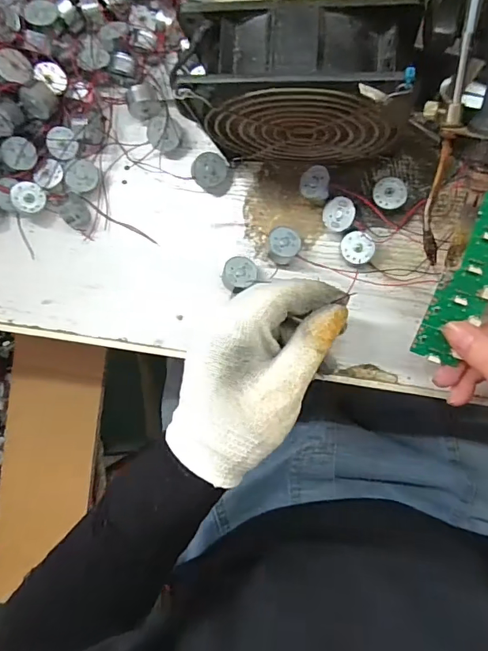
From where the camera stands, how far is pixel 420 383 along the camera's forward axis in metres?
0.31

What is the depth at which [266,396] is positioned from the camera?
0.812 ft

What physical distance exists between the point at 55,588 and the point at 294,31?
1.342 feet

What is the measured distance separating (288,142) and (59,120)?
0.19 metres

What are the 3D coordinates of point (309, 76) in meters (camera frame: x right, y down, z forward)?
(0.031, -0.118, 0.201)

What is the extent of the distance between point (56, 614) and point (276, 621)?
6.88 inches

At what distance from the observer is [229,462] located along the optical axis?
255 mm

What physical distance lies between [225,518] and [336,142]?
0.35 metres

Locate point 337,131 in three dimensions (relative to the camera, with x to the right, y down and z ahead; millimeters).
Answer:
(56, -115, 253)

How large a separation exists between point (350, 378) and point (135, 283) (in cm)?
17.5

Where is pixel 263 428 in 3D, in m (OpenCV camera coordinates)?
(0.011, 0.056, 0.249)

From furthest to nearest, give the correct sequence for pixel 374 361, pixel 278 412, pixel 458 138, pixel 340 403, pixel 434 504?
pixel 340 403
pixel 434 504
pixel 374 361
pixel 278 412
pixel 458 138

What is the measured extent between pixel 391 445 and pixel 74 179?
359mm

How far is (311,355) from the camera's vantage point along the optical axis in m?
0.26

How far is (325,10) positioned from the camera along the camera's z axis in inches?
7.83

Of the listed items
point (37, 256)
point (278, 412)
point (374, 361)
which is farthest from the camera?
point (37, 256)

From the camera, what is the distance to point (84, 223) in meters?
0.35

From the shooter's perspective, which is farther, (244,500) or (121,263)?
(244,500)

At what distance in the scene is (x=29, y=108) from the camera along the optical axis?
1.060 feet

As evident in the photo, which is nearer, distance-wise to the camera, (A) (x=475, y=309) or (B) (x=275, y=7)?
(B) (x=275, y=7)

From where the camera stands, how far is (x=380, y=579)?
337 millimetres

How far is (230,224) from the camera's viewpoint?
333mm
